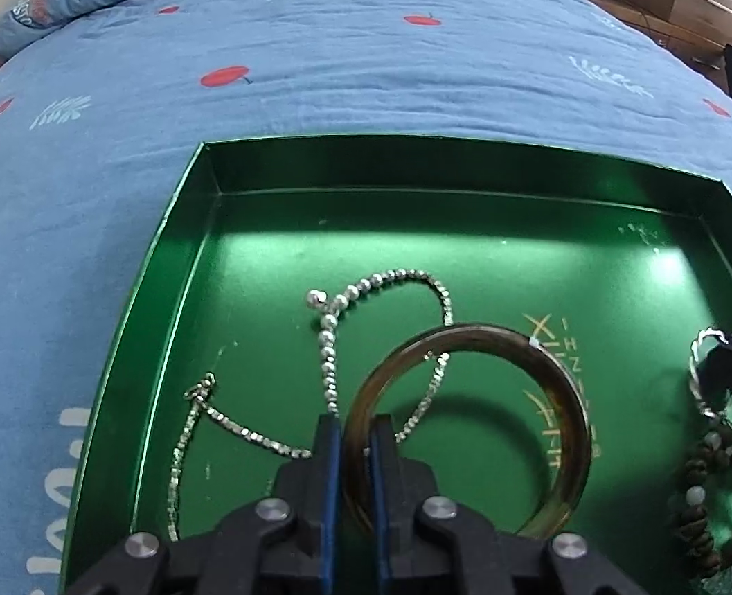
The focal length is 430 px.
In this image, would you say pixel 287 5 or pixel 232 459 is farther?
pixel 287 5

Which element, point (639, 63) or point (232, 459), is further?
point (639, 63)

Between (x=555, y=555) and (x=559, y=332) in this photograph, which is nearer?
(x=555, y=555)

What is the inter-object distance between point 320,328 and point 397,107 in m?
0.187

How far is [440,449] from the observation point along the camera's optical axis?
0.131 m

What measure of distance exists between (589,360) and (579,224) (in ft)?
0.261

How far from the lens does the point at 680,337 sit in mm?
157

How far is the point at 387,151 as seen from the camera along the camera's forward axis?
0.192 m

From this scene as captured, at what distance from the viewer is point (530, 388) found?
14.3 centimetres

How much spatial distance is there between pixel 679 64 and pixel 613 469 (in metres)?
0.717

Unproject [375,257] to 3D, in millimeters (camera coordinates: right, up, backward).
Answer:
(4, 17, -181)

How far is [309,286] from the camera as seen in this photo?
172 millimetres

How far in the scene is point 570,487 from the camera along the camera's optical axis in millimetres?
110

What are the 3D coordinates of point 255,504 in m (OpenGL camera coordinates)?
(-0.022, -0.041, -0.076)

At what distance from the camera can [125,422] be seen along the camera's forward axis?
118 mm

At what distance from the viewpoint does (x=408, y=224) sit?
19.3cm

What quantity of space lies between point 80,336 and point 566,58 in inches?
19.54

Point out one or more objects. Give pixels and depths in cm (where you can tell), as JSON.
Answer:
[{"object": "amber bangle", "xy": [563, 393]}, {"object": "brown bead bracelet", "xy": [723, 499]}, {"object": "twisted silver bangle", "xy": [702, 345]}, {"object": "shiny green tray", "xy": [197, 237], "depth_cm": 18.0}, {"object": "blue quilt", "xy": [363, 54], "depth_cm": 34.0}, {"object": "silver bead chain", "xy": [325, 345]}]
